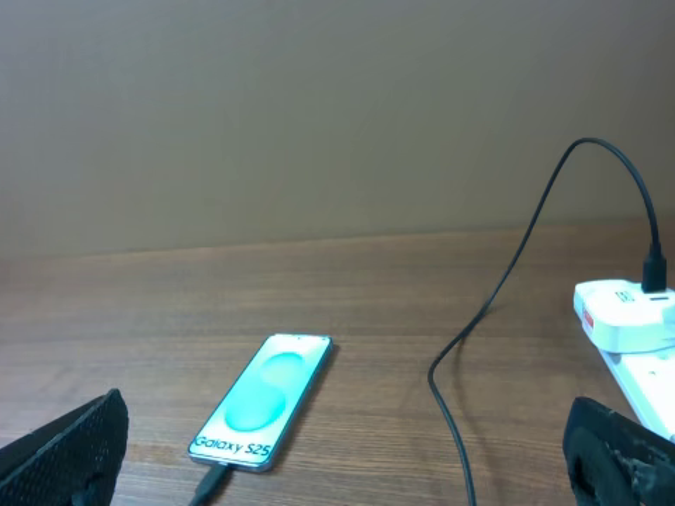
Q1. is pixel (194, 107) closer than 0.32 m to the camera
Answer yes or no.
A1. no

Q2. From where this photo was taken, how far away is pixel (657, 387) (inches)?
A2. The depth is 11.4 in.

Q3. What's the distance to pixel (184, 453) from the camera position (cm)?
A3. Roughly 34.1 cm.

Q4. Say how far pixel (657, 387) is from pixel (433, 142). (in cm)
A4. Looks like 37.6 cm.

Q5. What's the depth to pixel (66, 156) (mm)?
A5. Maybe 701 mm.

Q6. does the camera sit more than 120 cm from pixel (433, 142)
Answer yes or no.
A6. no

